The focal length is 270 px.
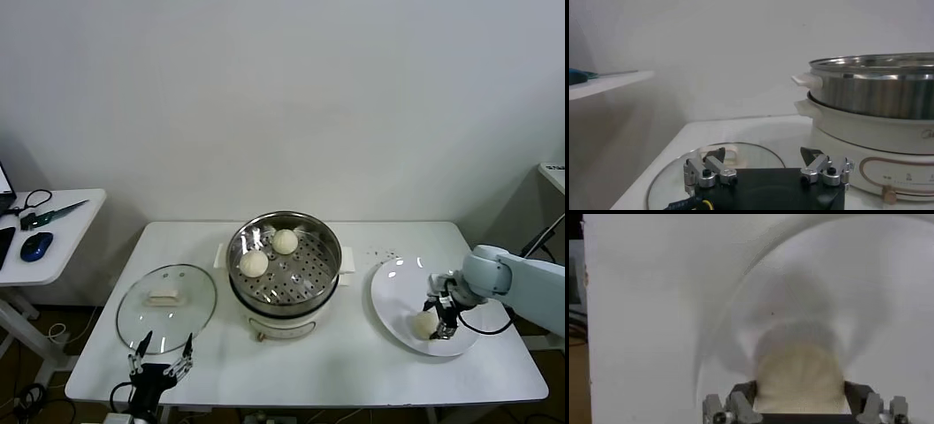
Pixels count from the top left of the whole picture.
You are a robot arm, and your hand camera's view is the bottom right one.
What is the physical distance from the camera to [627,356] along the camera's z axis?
0.842ft

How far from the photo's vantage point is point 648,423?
0.254 meters

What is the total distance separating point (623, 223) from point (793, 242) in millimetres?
152

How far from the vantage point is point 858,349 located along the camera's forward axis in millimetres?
243

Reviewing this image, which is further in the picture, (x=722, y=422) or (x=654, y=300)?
(x=654, y=300)

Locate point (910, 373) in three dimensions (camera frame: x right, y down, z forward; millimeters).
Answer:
(151, 52, 240)

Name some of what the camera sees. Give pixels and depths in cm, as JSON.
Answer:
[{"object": "plate", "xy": [894, 294], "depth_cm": 23.8}, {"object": "bun", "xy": [798, 369], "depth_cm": 22.8}]

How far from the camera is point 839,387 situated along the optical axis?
221 millimetres

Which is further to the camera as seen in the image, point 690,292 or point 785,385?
point 690,292

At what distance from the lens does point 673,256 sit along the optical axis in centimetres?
25.6

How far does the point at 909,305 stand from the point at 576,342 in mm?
1044

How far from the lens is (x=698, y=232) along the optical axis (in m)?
0.255

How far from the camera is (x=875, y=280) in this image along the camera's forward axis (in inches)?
9.35

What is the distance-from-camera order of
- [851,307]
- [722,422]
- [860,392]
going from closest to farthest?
[722,422], [860,392], [851,307]

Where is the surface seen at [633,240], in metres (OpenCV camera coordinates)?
(-0.103, -0.069, 0.258)

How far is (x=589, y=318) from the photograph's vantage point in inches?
10.20

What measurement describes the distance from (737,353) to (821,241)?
4.68 inches

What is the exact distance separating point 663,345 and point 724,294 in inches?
2.77
